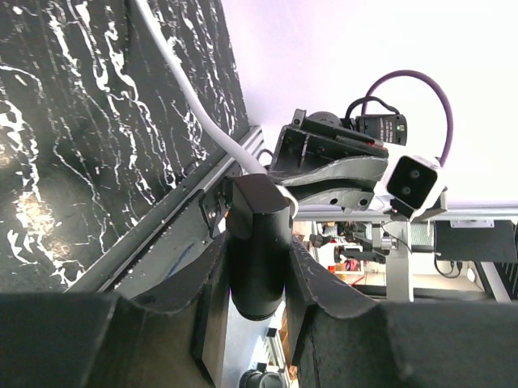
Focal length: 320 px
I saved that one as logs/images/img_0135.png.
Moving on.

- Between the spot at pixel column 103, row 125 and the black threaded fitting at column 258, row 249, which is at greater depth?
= spot at pixel column 103, row 125
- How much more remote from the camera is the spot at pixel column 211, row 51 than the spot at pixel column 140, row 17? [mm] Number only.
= 199
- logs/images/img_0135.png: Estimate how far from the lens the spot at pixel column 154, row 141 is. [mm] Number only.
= 466
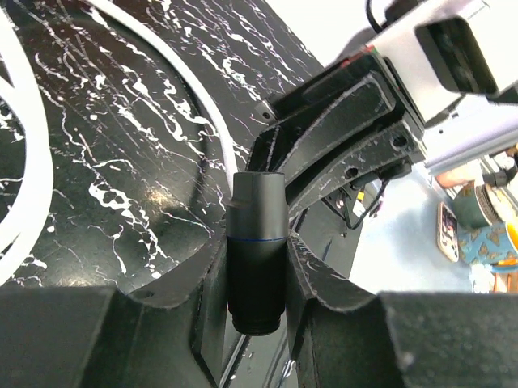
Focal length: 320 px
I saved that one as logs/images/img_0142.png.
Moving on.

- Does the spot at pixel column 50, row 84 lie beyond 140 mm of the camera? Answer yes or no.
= Yes.
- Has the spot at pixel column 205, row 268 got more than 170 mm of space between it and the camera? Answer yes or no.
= No.
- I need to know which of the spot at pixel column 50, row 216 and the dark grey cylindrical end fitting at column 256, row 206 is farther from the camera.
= spot at pixel column 50, row 216
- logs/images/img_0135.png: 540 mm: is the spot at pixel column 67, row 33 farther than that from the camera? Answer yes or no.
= No.
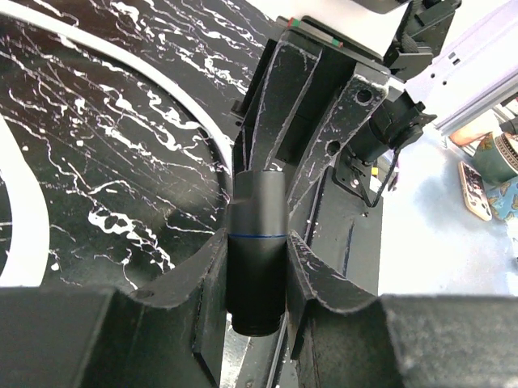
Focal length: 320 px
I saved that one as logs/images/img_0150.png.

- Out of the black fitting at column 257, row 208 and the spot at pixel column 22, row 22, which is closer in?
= black fitting at column 257, row 208
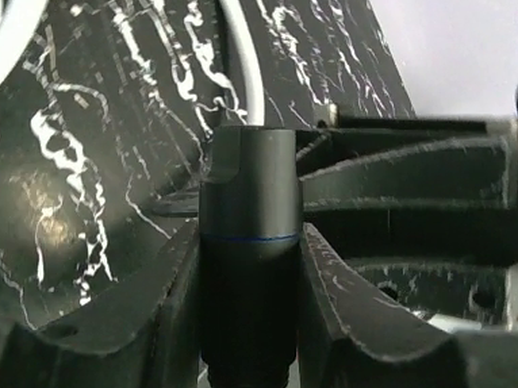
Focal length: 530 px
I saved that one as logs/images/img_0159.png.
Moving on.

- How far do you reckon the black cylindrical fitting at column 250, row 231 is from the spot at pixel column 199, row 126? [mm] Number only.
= 306
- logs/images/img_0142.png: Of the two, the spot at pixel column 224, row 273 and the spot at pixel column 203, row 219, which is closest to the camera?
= spot at pixel column 224, row 273
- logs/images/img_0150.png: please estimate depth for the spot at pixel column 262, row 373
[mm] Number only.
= 319
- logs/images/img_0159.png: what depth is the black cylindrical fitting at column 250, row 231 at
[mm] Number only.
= 118
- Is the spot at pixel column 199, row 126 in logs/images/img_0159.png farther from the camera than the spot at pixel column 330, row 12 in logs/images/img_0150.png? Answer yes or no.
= Yes.
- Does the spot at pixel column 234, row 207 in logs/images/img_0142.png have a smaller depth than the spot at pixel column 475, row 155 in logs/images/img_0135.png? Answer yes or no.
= Yes.
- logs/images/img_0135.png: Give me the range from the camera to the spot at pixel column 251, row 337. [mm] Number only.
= 779
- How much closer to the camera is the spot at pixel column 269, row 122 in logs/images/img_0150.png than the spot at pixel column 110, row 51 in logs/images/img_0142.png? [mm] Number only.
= 222
